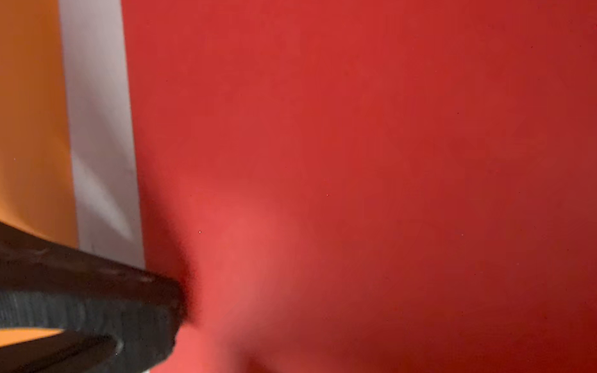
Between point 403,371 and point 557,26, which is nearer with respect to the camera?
point 557,26

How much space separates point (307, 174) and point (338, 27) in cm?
2.3

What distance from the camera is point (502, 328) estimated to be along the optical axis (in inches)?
2.60

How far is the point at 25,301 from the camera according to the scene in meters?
0.077

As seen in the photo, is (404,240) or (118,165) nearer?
(404,240)

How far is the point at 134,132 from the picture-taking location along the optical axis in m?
0.099

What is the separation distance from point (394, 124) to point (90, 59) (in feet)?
0.248

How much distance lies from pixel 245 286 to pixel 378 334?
30mm

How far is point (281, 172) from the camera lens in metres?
0.079

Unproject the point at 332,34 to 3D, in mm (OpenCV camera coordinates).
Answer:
(4, -21, 66)

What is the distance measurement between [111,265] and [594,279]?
89mm

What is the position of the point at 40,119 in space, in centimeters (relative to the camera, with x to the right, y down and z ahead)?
(-7.8, -1.9, 12.0)

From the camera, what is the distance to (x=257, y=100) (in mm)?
77

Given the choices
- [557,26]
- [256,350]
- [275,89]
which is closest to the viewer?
[557,26]

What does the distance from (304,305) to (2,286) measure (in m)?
0.059

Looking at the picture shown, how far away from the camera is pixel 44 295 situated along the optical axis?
79 mm

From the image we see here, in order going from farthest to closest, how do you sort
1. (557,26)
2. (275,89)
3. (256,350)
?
(256,350) → (275,89) → (557,26)

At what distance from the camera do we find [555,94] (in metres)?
0.055

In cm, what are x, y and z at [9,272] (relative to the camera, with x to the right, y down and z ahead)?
(-5.8, 1.6, 7.9)

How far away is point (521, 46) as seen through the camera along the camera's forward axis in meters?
0.055

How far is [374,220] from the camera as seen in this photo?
0.235 ft

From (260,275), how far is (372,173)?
0.034 meters

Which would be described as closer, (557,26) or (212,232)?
(557,26)
